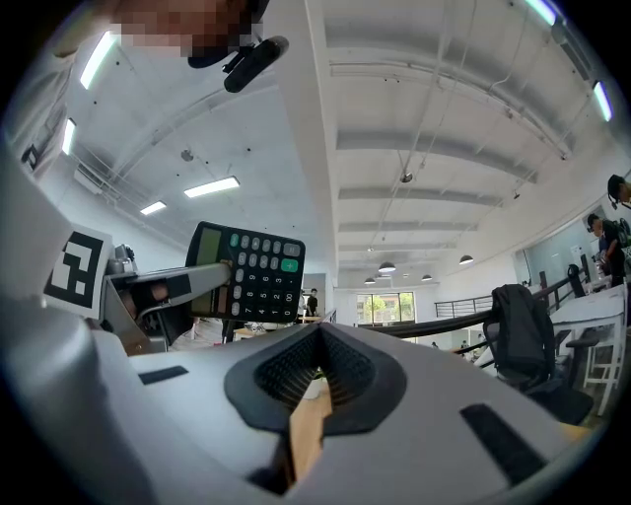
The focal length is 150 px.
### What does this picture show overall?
A wide-angle view from a gripper shows a calculator held up in a large white indoor space, with an office chair, railings and people in the background.

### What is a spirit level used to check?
A spirit level is used to check whether a surface is perfectly horizontal or vertical.

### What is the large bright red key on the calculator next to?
The calculator's large bright key is green, not red, and it sits among smaller grey and black keys.

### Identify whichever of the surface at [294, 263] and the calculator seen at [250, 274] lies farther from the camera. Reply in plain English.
The surface at [294, 263], it's more distant.

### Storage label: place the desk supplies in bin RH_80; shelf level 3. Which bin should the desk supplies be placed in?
Bin RH_80

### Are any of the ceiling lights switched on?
Yes, several of the ceiling lights are glowing.

